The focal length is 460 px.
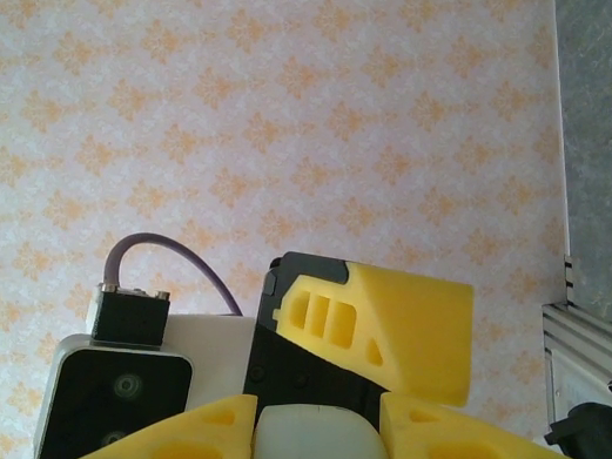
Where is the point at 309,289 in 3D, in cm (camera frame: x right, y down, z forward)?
(0.1, 1.7, 13.0)

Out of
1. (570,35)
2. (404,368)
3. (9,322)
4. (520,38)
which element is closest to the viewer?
(404,368)

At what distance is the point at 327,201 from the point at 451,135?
211mm

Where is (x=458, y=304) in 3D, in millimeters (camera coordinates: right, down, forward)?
(36, 18, 107)

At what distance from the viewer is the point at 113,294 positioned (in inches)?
6.11

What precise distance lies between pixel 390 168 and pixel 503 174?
0.175 meters

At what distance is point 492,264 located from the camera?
709mm

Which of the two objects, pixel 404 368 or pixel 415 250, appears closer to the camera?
pixel 404 368

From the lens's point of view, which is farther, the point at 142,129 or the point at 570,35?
the point at 142,129

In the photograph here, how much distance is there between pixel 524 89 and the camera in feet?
2.215

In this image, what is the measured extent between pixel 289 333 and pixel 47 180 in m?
0.674

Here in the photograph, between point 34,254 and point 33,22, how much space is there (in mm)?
329

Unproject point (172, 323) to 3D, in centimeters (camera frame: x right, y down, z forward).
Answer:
(-4.8, 3.4, 16.8)

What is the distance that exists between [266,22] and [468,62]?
299mm

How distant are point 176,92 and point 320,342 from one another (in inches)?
24.61

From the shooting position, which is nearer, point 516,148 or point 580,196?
point 580,196

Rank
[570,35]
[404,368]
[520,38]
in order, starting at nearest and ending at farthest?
1. [404,368]
2. [570,35]
3. [520,38]

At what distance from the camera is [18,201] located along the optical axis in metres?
0.690

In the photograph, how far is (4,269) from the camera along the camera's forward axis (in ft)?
2.307

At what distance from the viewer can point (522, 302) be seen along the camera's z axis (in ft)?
2.352

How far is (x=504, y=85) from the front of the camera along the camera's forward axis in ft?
2.212

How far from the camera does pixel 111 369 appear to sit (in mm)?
143

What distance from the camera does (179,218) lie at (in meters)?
0.694
